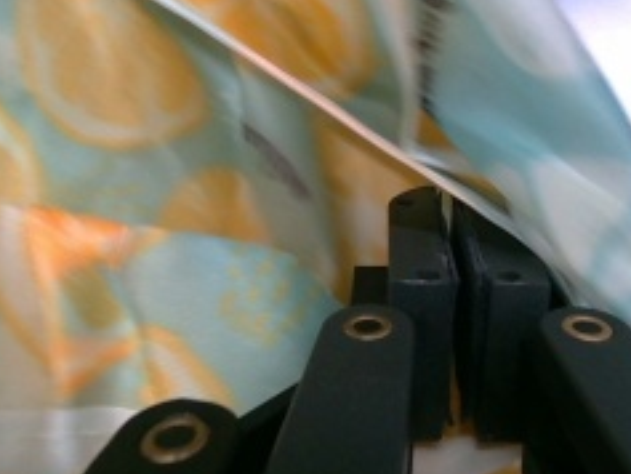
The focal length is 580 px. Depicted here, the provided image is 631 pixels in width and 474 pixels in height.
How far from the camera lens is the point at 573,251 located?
80 millimetres

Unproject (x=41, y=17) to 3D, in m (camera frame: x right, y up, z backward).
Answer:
(-0.048, 0.039, -0.107)

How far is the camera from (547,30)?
0.253ft

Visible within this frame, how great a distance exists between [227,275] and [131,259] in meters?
0.015

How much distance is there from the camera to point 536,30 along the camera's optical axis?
7.7cm

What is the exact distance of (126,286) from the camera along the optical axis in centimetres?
9.4

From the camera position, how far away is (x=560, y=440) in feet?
0.209

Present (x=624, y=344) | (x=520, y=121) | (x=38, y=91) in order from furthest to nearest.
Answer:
(x=38, y=91) > (x=520, y=121) > (x=624, y=344)

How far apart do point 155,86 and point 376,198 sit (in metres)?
0.043

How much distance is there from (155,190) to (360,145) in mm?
34

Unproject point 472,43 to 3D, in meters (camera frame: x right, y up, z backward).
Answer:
(0.023, 0.028, -0.082)

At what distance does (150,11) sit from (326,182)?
1.81 inches

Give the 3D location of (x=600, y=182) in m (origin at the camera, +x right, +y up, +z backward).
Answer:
(0.042, 0.008, -0.081)

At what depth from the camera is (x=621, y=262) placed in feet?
0.265

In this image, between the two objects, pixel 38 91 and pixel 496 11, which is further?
pixel 38 91

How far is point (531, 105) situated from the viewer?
0.081 meters

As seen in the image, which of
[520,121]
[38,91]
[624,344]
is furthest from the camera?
[38,91]

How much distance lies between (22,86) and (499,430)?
0.309ft

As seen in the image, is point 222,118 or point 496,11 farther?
point 222,118

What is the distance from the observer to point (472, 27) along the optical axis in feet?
0.266

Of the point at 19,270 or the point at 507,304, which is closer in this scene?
the point at 507,304

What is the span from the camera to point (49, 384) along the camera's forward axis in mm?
90
